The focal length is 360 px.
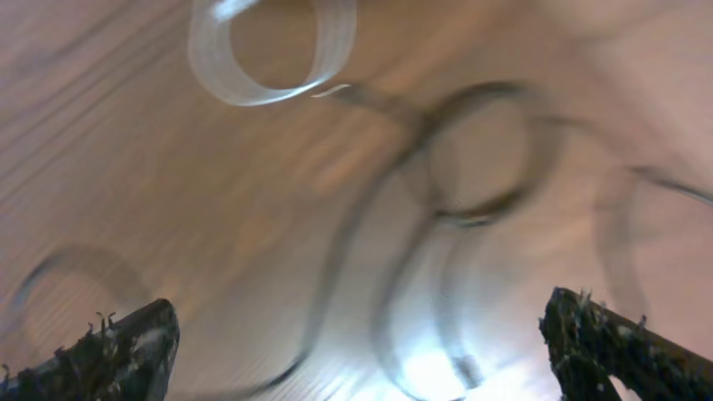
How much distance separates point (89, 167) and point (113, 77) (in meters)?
0.087

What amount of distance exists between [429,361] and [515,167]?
7.66 inches

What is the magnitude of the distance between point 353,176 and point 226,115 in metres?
0.130

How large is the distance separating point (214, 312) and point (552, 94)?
1.207 ft

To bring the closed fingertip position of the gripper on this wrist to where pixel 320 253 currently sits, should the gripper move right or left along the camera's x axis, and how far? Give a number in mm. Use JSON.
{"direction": "left", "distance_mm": 30}

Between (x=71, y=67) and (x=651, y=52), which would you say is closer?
(x=651, y=52)

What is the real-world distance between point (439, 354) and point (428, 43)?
0.931 ft

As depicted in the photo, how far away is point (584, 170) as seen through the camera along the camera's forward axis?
323mm

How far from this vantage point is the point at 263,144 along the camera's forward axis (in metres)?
0.331

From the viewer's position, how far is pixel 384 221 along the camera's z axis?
330 millimetres

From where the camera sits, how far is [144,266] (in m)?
0.340

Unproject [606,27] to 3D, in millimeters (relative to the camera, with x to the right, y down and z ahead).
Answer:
(222, -151, 314)

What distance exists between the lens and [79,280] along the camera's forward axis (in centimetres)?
34.2

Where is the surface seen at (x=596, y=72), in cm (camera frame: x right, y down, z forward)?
(21.5, -11.1, 31.7)

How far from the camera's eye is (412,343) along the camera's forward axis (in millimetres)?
334

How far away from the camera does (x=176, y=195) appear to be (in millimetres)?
336

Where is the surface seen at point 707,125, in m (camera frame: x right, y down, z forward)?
(0.310, -0.064, 0.314)

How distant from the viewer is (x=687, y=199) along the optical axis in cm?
32.1

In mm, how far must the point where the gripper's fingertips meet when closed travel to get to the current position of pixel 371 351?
265

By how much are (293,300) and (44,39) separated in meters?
0.336

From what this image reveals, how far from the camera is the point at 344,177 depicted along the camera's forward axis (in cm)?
33.0

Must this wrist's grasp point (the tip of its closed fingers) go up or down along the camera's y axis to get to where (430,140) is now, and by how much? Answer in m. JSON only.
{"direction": "up", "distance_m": 0.087}

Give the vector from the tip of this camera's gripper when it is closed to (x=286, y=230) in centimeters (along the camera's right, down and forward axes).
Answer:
(-6.1, -0.6, 23.9)
